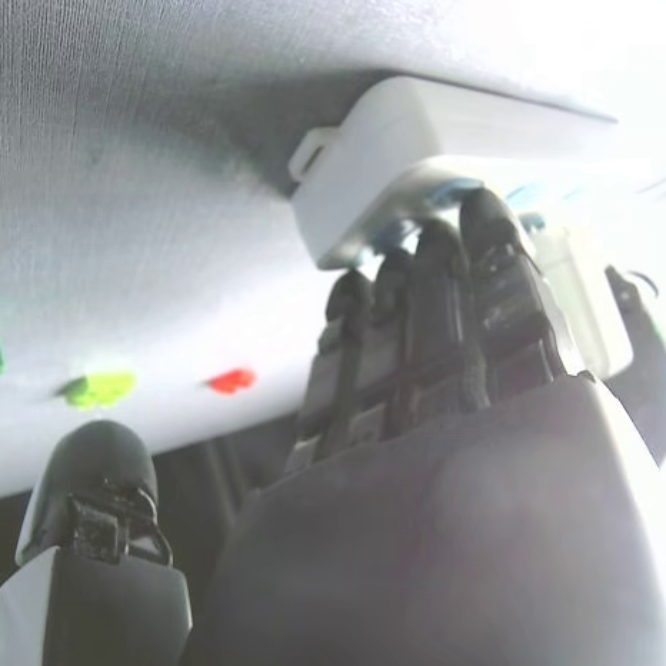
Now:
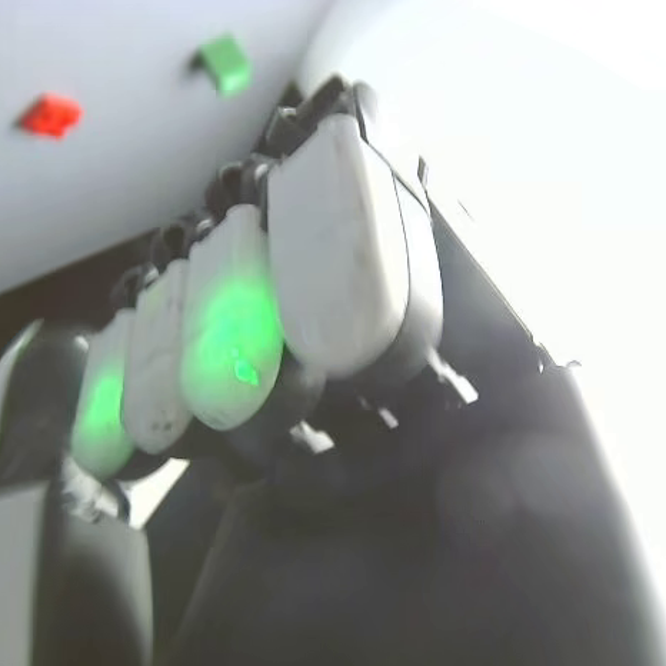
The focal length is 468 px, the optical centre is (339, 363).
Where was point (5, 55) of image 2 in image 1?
[241, 349]
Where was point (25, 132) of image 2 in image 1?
[212, 388]
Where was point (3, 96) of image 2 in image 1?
[216, 367]
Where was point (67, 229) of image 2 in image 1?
[172, 434]
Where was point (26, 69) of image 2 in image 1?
[245, 355]
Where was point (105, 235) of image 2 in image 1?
[192, 436]
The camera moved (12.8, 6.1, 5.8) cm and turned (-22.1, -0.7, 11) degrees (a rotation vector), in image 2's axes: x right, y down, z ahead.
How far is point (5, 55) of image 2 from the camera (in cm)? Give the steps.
Match in image 1: (241, 349)
Lens distortion: too large to triangulate
Depth by eye: about 30.1 cm
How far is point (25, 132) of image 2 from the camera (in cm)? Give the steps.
Match in image 1: (212, 388)
Lens distortion: small
With the camera's turn undone = (212, 388) rotated by (22.1, 0.7, -11) degrees = (202, 228)
Shift in x = 202 - 25 = 177 px
Pixels from centre = 202 - 339 = -137 px
Depth = (focal length * move right - pixels from centre * move ahead) / shift = (468 * 12.8 - (-137) * 5.8) / 177 = (5990.4 - (-794.6)) / 177 = 6785 / 177 = 38.3 cm
